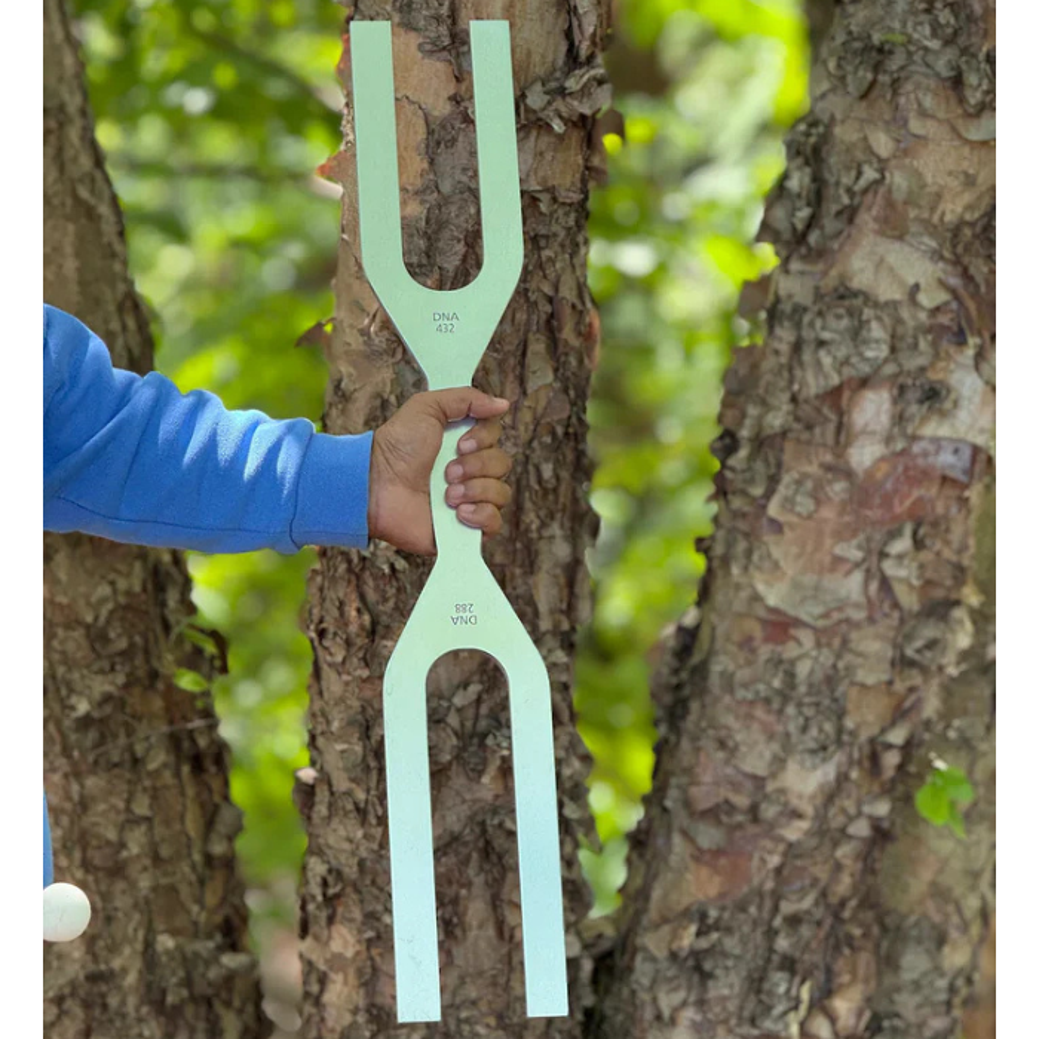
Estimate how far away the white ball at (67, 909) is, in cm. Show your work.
Edge pixels: (65, 882), (65, 943)
Physical span ~ 3.4 cm
Span in pixels = 943 - 882 = 61 px
Focal length ~ 3150 px
Distance = focal length * physical span / span in pixels = 3150 * 3.4 / 61 = 175.6 cm
